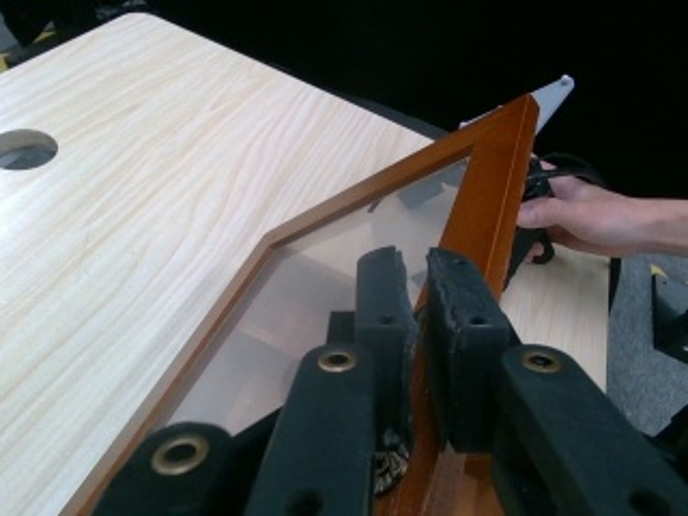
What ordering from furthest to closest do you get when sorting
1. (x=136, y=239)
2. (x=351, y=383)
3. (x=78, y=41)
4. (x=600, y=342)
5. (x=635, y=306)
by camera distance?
(x=635, y=306), (x=78, y=41), (x=600, y=342), (x=136, y=239), (x=351, y=383)

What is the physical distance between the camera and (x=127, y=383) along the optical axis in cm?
30.0

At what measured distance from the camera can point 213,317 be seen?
0.300 m

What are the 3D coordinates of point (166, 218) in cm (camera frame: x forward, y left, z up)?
(38.5, 14.3, 3.2)

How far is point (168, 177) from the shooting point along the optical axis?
1.350 feet

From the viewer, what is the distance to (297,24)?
26.85 inches

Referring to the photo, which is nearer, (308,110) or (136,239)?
(136,239)

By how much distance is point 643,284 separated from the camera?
4.888 ft

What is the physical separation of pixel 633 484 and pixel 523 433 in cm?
1.6

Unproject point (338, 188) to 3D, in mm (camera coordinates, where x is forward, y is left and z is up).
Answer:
(449, 5, 67)

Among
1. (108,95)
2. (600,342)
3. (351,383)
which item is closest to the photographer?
(351,383)

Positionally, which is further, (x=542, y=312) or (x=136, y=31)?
(x=136, y=31)

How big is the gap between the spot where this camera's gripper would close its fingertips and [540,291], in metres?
0.352

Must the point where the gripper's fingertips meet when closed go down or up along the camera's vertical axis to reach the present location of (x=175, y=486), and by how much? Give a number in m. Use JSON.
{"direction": "down", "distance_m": 0.019}

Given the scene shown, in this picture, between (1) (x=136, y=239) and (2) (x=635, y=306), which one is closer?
(1) (x=136, y=239)

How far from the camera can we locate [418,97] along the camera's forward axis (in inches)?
25.98

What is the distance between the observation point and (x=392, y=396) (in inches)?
3.19

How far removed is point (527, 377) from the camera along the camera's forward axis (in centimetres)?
6.7

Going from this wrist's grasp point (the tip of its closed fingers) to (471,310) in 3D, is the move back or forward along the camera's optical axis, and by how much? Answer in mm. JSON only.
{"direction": "back", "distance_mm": 33}

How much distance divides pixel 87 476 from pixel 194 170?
0.833ft

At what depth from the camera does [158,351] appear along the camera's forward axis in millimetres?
317

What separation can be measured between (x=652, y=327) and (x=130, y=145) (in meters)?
1.525

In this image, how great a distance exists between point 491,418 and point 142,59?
1.782 feet

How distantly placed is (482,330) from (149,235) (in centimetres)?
34.5

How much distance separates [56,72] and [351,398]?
526mm

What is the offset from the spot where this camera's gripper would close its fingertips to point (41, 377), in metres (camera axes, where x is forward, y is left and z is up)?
(0.179, 0.199, -0.065)

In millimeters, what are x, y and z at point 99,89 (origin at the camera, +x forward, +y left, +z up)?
(462, 235, 163)
